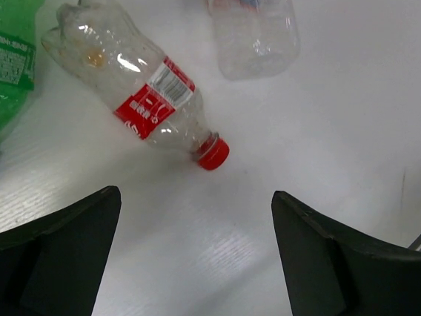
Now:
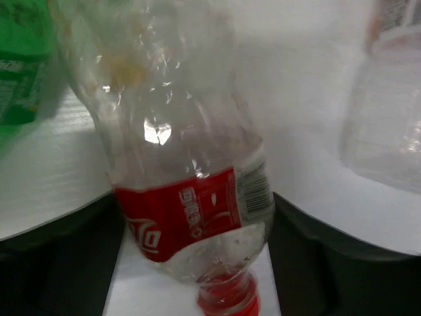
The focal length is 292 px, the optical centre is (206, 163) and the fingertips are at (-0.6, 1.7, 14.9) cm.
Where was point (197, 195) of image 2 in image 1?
[138, 103]
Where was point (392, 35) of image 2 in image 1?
out of view
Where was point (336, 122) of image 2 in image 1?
[210, 57]
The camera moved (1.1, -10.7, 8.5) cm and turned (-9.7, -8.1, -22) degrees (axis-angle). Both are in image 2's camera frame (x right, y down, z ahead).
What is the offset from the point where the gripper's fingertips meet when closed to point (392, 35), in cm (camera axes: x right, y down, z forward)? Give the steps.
Match in image 1: out of view, so can't triangulate
Estimated depth ≈ 15.3 cm
Right of the camera ≈ 9.9 cm
Down from the camera ≈ -6.8 cm
From the fingertips = (right, down, depth) - fingertips = (9.9, -6.8, 15.3) - (-0.6, 1.7, 14.9) = (10.5, -8.5, 0.4) cm
Would closing now pinch that exact spot? no
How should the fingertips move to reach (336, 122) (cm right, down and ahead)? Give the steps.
Match in image 1: (210, 57)
Lens distortion: small
With the camera's turn undone = (210, 57) rotated by (9.7, 8.1, 22) degrees = (307, 14)
Parallax in y = 14 - 122 = -108 px
Pixels from centre = 14 - 163 = -149 px
Depth = (focal length × move down - pixels from centre × move ahead) / parallax = (292 × (-10.7) - (-149) × 8.5) / (-108) = (-3124.4 - (-1266.5)) / (-108) = -1857.9 / (-108) = 17.2 cm
Right of the camera = (x - centre x) × depth / focal length = (336 - 206) × 17.2 / 292 = 7.7 cm
Down from the camera = (y - centre y) × depth / focal length = (122 - 163) × 17.2 / 292 = -2.4 cm
From the fingertips = (right, down, depth) - fingertips = (7.7, -2.4, 17.2) - (-0.6, 1.7, 14.9) = (8.3, -4.1, 2.3) cm
Would closing now pinch that exact spot? no
